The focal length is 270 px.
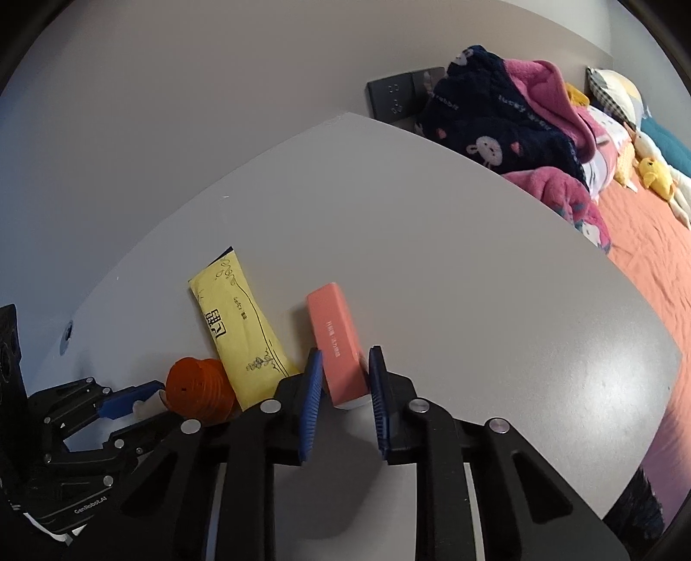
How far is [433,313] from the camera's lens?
14.6cm

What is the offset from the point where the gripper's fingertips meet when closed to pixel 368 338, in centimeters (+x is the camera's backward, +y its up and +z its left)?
(-1.9, 1.0, -1.1)

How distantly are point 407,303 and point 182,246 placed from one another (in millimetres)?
240

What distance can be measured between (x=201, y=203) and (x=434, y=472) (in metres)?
0.348

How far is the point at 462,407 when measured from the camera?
11.5cm

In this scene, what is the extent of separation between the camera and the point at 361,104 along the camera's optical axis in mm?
335

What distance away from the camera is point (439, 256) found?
0.542 ft

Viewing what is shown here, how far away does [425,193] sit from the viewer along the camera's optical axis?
199mm

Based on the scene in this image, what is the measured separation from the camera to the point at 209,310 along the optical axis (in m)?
0.159

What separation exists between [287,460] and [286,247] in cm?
16.3

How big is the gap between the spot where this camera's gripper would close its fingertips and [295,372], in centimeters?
2.9

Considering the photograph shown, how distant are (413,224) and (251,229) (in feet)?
0.467

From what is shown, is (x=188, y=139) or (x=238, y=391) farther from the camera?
(x=188, y=139)

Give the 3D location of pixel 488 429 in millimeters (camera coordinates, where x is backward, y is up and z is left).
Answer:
(-65, -43, -43)

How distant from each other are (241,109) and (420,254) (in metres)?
0.287

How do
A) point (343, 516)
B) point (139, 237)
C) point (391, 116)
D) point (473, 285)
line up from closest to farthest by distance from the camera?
point (343, 516)
point (473, 285)
point (139, 237)
point (391, 116)

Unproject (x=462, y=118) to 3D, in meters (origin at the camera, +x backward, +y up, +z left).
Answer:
(-0.293, 0.246, -0.165)

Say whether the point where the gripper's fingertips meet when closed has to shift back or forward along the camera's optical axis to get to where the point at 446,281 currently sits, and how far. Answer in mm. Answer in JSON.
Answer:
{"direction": "forward", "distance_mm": 26}

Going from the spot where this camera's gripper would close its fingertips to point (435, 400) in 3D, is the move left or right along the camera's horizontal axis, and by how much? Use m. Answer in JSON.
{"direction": "right", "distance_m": 0.044}

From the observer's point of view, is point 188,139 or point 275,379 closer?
point 275,379

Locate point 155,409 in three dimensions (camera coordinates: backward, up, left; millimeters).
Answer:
(-125, -76, 123)

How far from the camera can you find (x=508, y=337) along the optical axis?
0.416 feet

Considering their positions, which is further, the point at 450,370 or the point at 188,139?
the point at 188,139

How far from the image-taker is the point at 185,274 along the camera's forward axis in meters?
0.219

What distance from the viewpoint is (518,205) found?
172mm

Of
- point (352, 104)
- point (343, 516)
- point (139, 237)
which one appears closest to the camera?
point (343, 516)

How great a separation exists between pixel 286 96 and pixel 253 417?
1.188 ft
